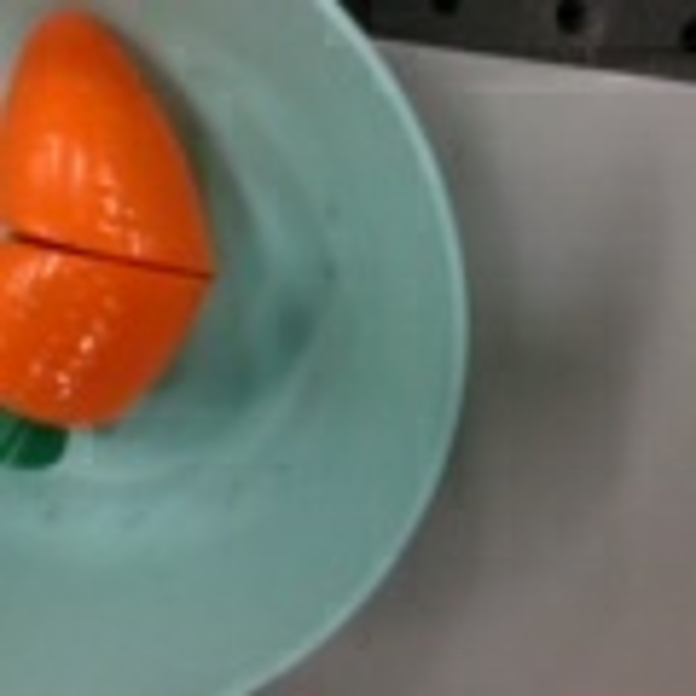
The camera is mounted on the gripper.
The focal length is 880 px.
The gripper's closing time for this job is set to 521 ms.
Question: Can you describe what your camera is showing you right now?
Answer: A pale teal round dish, cut off by the left side of the view, holds a shiny orange object with a bit of dark green at its lower end. The dish rests on a plain grey surface, and a dark strip with holes runs along the top right. The picture is rather blurry.

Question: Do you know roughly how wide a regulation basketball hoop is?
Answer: A regulation basketball hoop is about 46 cm (18 inches) in diameter.

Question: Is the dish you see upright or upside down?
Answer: Upright

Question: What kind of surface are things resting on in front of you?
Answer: A plain, smooth grey surface

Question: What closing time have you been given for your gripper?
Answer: My gripper's closing time is set to 521 ms.

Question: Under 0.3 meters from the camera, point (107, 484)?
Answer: yes

